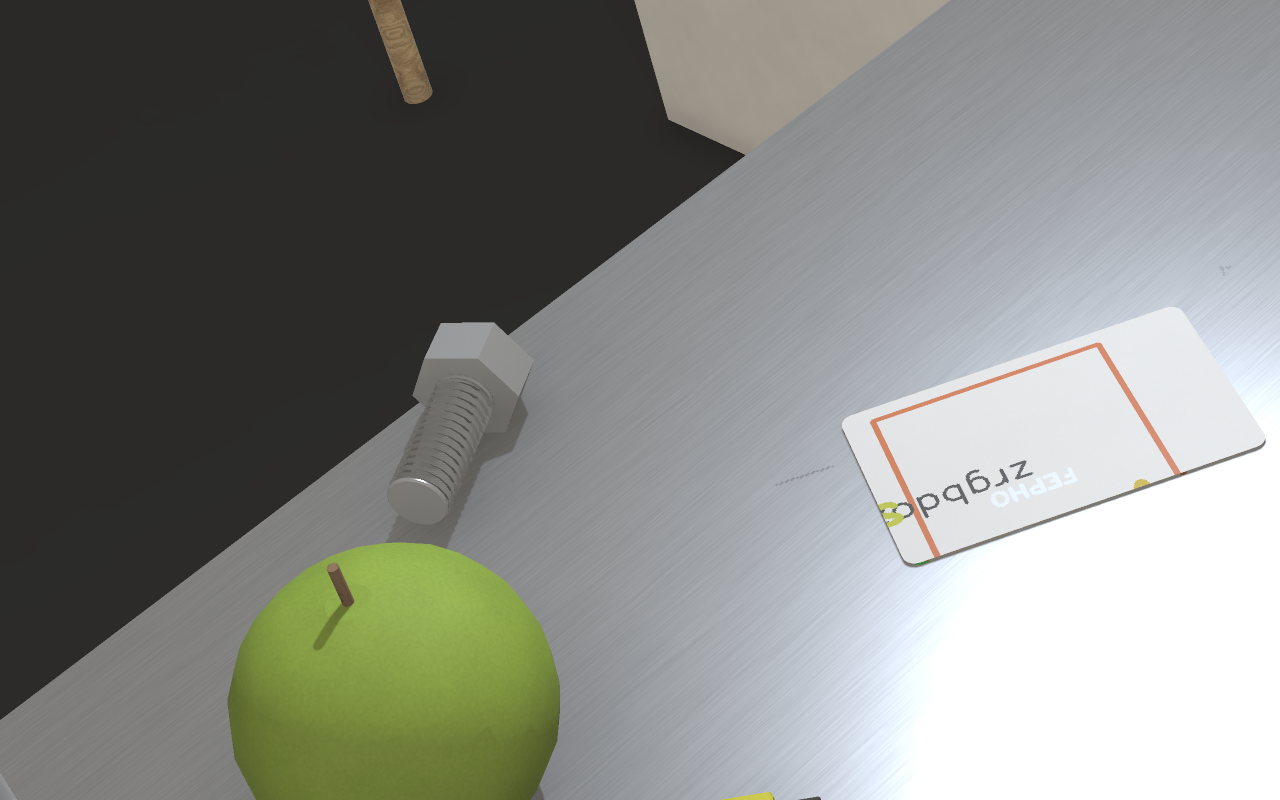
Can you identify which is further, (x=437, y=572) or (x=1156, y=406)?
(x=1156, y=406)

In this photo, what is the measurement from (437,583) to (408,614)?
0.01 metres

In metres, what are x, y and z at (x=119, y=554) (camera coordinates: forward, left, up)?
(2.041, 0.414, -0.123)

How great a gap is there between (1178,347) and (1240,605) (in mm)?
83

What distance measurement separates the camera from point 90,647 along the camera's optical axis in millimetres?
1967

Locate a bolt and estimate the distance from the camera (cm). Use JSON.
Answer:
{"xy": [456, 414], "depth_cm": 62.0}

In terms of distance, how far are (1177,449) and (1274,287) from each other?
0.06 meters

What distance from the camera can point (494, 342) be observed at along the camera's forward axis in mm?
630

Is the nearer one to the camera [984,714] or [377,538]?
[984,714]

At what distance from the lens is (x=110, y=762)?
0.59 metres

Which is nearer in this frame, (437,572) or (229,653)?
(437,572)

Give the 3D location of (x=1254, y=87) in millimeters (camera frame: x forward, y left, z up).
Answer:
(671, -161, 82)

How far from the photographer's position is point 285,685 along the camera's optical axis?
1.664ft

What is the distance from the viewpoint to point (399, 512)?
61.3 centimetres

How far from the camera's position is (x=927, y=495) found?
0.59 m

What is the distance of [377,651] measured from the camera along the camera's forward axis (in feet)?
1.65

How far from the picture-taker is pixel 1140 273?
2.058ft

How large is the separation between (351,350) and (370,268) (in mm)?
109
